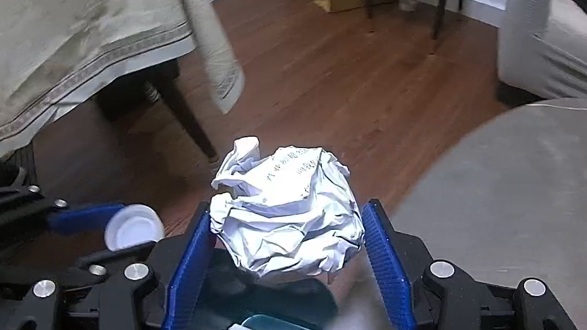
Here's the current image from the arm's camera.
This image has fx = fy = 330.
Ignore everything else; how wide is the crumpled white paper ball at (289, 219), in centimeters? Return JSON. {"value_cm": 5.3}
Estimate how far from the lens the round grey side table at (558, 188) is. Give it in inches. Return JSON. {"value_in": 6.4}
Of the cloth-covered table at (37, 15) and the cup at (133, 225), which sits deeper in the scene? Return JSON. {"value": "cloth-covered table"}
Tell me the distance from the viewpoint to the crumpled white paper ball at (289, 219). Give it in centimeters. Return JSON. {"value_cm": 10.4}
